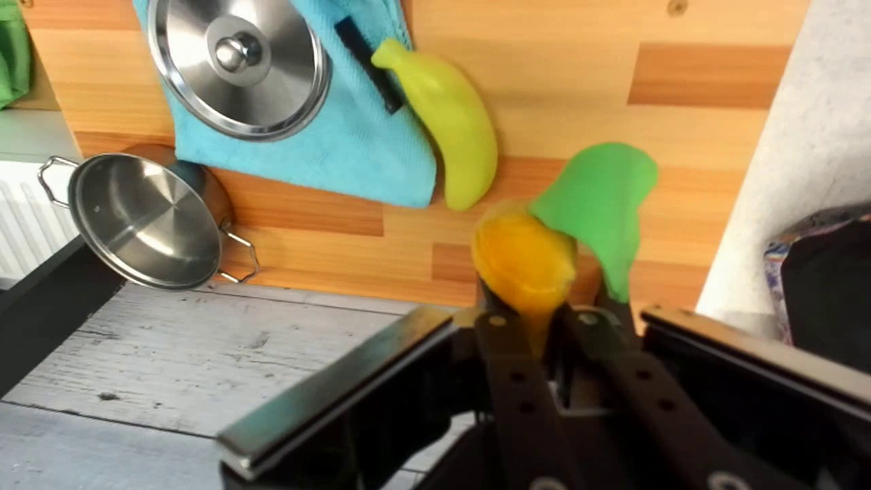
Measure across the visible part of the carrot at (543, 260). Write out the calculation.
True size ≈ 2.6 cm
Edge pixels: (497, 294), (573, 240)
Size in the image = sqrt((573 - 497)^2 + (294 - 240)^2) = 93 px
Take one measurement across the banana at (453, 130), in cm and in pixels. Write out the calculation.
True size ≈ 8.0 cm
Edge pixels: (412, 51), (486, 193)
Size in the image = sqrt((486 - 412)^2 + (193 - 51)^2) = 160 px
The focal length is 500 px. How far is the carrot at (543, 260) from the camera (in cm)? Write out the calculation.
Distance from the camera = focal length * true size / size in the image = 500 * 2.6 / 93 = 14.0 cm
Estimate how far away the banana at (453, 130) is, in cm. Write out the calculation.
Distance from the camera = focal length * true size / size in the image = 500 * 8.0 / 160 = 25.0 cm
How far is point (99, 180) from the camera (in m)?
0.309
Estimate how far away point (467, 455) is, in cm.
8.1
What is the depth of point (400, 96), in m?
0.249
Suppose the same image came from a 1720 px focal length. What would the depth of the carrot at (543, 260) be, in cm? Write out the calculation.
Distance from the camera = focal length * true size / size in the image = 1720 * 2.6 / 93 = 48.1 cm
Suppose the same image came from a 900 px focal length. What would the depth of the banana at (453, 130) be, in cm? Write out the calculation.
Distance from the camera = focal length * true size / size in the image = 900 * 8.0 / 160 = 45.0 cm
